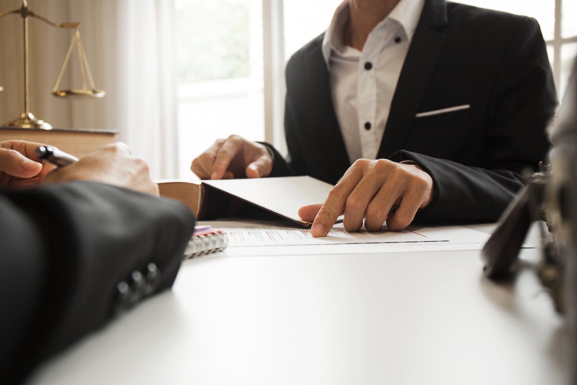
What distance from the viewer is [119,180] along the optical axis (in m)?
0.40

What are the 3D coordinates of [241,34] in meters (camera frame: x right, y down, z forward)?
(-0.25, -0.84, 2.40)

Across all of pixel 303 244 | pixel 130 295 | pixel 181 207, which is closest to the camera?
pixel 130 295

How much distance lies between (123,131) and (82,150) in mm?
1048

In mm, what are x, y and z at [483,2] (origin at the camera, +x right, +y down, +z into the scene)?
(828, -806, 1916)

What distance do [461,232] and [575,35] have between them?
1585mm

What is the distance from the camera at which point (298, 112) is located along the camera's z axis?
1.42m

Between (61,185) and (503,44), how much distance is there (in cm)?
108

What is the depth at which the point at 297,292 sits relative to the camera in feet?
1.04

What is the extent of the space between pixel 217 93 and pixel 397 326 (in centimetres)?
232

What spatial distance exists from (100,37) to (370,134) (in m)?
1.83

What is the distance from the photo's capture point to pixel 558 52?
1796 mm

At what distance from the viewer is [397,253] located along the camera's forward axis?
18.0 inches

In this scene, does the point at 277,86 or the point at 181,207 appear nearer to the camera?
the point at 181,207

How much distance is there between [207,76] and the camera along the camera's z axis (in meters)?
2.49

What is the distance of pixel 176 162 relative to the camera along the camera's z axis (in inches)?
96.1

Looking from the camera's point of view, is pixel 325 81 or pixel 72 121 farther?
pixel 72 121

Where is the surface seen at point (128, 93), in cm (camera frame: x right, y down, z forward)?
(-85, -53, 240)

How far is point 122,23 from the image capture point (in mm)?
2367

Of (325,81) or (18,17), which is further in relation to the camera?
(18,17)

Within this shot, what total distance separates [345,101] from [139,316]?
1.16 m

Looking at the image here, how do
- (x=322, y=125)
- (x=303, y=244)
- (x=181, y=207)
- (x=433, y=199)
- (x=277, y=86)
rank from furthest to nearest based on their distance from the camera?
(x=277, y=86), (x=322, y=125), (x=433, y=199), (x=303, y=244), (x=181, y=207)

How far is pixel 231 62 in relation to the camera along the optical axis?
95.8 inches
